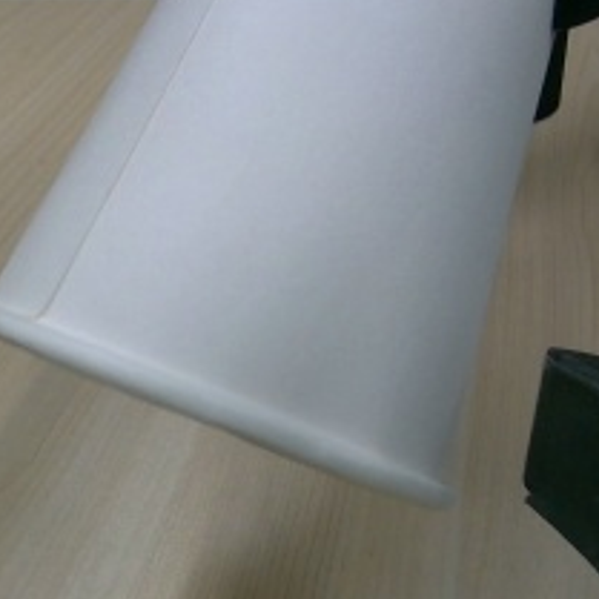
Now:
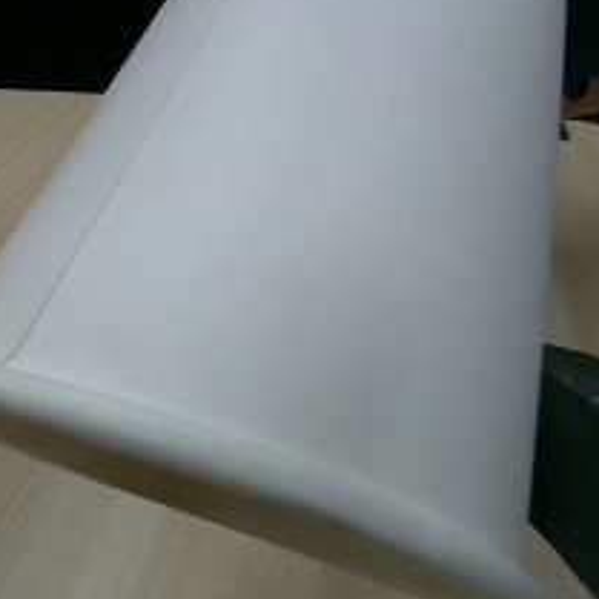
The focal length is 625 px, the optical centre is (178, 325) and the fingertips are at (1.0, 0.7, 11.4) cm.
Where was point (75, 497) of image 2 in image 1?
[120, 408]
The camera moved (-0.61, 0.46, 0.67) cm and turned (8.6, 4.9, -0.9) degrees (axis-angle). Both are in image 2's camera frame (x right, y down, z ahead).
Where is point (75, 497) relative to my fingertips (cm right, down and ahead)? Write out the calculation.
Match in image 1: (120, 408)
Lens distortion: small, but the parallax is too slight for a reliable depth
Estimated depth ≈ 19.6 cm
Right of the camera = (x - centre x) * depth / focal length = (75 - 178) * 19.6 / 625 = -3.2 cm
Down from the camera = (y - centre y) * depth / focal length = (497 - 325) * 19.6 / 625 = 5.4 cm
From the fingertips = (right, down, depth) - fingertips = (-3.2, 5.4, 19.6) - (1.0, 0.7, 11.4) = (-4.2, 4.7, 8.2) cm
Between the fingers? no
